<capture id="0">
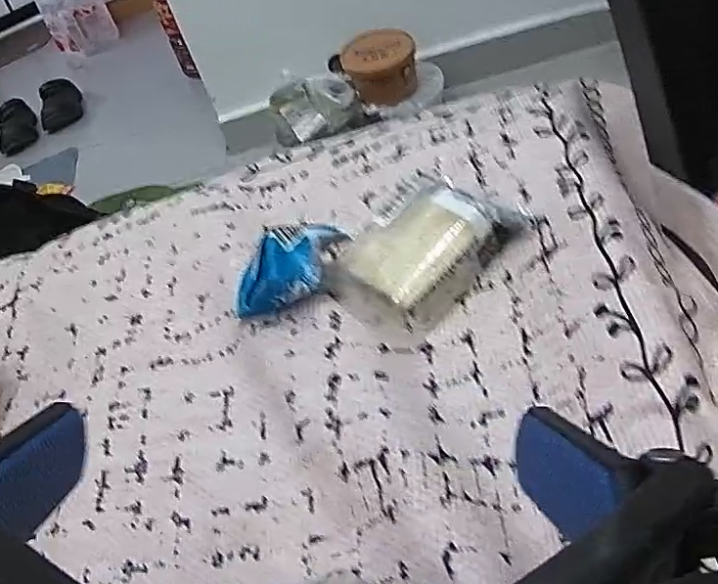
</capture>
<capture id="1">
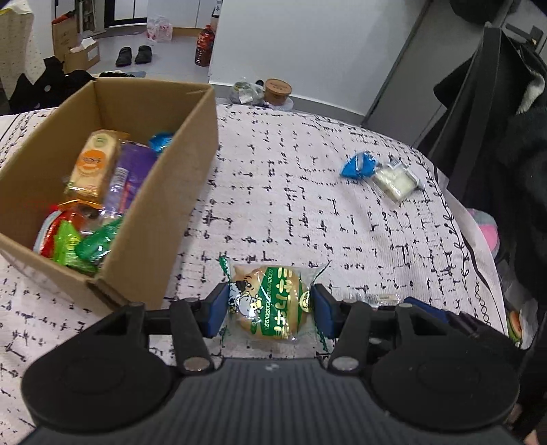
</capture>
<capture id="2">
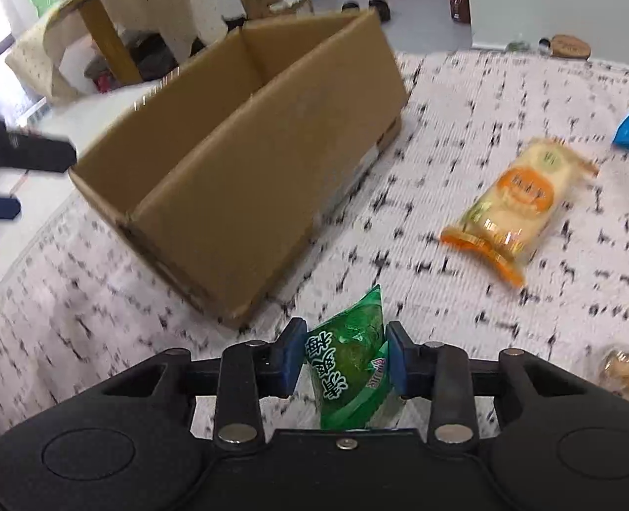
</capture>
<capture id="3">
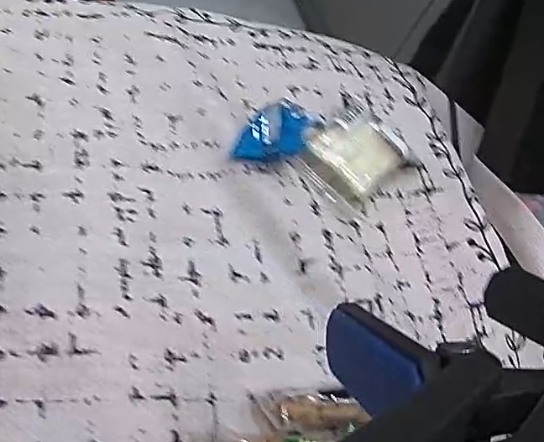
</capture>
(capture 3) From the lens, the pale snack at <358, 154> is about forty-one centimetres away.
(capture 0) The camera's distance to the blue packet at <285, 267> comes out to thirty-four centimetres.
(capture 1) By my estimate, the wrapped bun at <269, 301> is thirteen centimetres from the camera.
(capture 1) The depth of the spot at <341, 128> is forty centimetres.
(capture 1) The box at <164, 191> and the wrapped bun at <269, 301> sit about ten centimetres from each other.
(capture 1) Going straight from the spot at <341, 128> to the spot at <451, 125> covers twenty-four centimetres.
